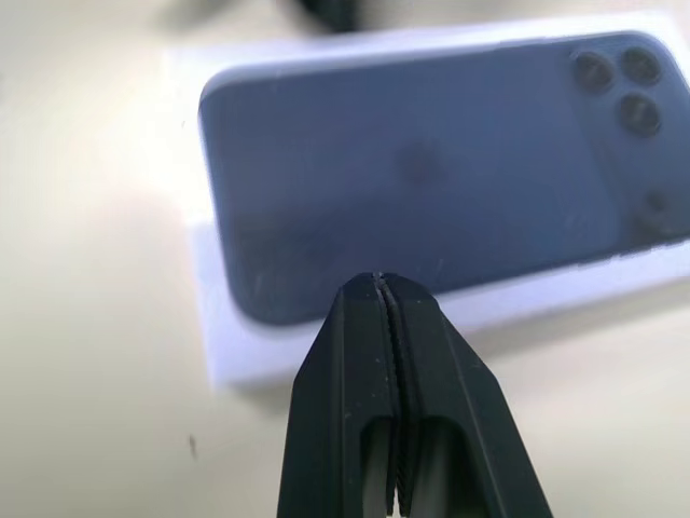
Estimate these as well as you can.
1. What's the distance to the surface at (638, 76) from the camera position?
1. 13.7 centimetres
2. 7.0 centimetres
1
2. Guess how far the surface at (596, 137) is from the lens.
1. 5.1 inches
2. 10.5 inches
1
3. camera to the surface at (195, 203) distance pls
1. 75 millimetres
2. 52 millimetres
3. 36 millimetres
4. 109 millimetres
4
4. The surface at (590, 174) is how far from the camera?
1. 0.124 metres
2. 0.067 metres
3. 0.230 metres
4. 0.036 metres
1
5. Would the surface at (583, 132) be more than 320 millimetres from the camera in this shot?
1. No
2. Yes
1
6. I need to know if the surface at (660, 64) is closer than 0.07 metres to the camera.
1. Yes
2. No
2
